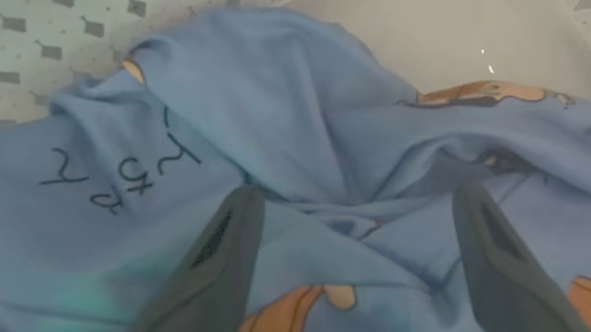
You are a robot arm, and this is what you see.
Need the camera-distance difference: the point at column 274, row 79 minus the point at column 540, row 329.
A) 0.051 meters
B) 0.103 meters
A
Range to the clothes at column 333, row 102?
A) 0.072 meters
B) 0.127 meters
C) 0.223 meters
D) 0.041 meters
B
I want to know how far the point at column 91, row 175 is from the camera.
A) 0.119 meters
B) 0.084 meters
A
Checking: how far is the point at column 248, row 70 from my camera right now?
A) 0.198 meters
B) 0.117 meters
B
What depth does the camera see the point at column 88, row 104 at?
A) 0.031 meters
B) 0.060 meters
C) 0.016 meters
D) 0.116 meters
D
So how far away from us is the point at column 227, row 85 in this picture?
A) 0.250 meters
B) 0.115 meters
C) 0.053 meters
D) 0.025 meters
B
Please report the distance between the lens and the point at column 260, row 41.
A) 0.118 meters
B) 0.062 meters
A
